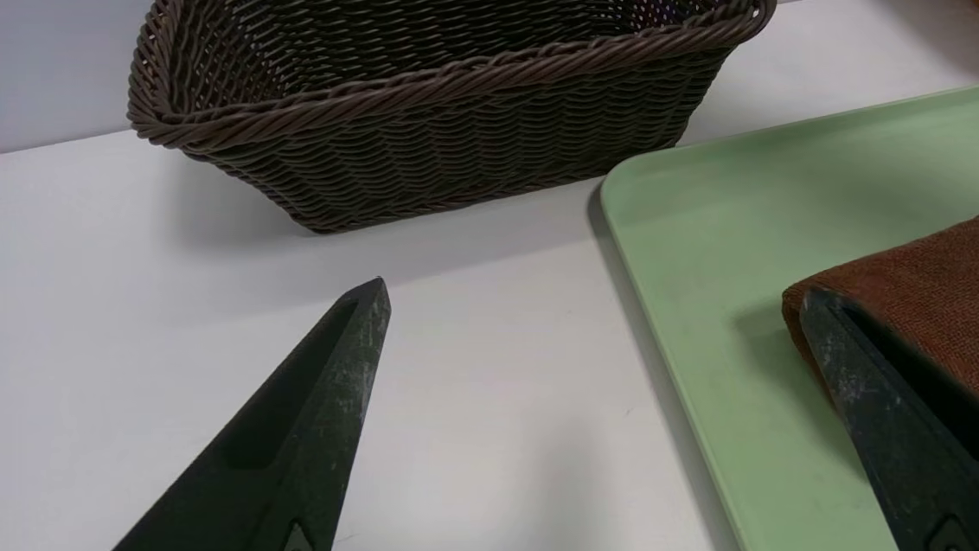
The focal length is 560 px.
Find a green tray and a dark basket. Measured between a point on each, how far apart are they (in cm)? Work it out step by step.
Green tray: pixel (746, 210), depth ≈ 30.7 cm
Dark basket: pixel (389, 109), depth ≈ 23.4 cm
Gap in the image plane ≈ 17.8 cm
Depth gap = 30.7 - 23.4 = 7.3 cm
Straight-line distance = √(gap in the image plane² + depth gap²) = √(17.8² + 7.3²) = 19.2 cm
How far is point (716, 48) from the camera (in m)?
0.26
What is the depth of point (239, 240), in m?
0.33
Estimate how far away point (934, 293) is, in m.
0.20
